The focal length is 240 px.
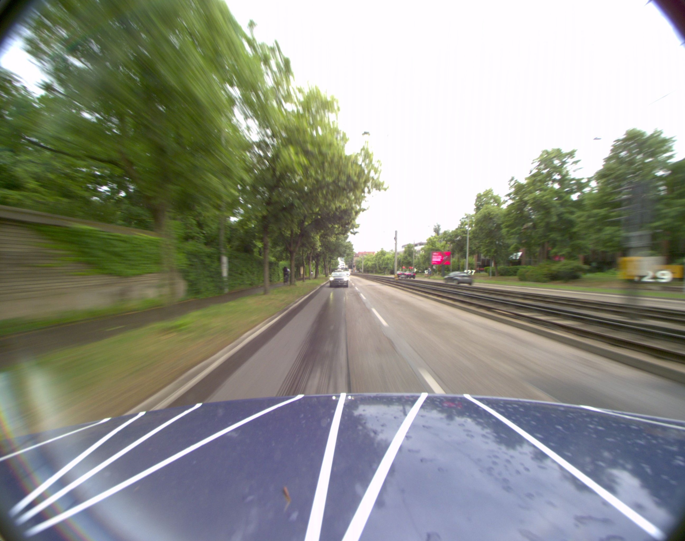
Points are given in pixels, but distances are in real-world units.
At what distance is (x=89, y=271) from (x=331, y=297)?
10.0 meters

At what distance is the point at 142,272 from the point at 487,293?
55.6 ft

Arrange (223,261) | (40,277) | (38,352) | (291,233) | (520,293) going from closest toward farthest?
(38,352), (40,277), (223,261), (520,293), (291,233)

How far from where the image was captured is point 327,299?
1365cm

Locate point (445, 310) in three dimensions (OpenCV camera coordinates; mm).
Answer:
(3900, 1420, 9237)

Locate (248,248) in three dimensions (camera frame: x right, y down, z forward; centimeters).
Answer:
(-726, -186, 1836)

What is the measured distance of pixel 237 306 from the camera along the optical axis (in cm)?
939

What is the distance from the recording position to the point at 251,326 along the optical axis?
21.0 ft

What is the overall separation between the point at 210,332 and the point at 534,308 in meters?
11.2

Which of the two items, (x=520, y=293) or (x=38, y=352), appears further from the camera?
(x=520, y=293)

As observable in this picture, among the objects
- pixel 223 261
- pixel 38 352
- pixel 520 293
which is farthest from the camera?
pixel 520 293

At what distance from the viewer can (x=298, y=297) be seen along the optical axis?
1322 cm

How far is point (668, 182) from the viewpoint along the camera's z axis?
770 inches

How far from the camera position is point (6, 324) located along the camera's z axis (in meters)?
4.84

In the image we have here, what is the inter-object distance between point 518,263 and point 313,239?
4301 cm

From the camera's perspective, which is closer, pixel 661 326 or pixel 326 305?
pixel 661 326

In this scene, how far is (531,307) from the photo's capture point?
955 cm

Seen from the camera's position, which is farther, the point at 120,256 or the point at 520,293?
the point at 520,293

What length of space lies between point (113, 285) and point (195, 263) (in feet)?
12.3

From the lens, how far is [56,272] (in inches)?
227

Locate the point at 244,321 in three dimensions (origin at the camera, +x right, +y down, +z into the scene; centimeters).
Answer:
(-282, 137, 685)

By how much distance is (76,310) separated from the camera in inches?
241

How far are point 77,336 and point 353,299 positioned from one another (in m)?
9.91
